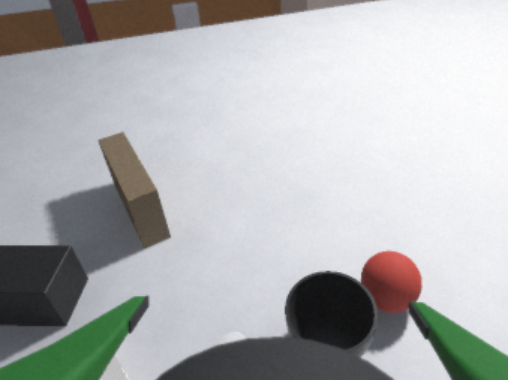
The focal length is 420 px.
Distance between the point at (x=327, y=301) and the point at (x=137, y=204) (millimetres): 218
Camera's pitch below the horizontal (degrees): 42
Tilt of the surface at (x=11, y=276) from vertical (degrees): 90
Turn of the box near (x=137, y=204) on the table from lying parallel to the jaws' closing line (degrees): 57
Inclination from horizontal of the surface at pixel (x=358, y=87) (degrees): 0
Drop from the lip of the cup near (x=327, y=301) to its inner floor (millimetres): 51
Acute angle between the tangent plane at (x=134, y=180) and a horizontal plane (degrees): 0
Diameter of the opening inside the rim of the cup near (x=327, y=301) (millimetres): 71
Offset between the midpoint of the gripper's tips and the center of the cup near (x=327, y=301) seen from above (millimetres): 109
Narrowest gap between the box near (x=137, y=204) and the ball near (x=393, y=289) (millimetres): 222
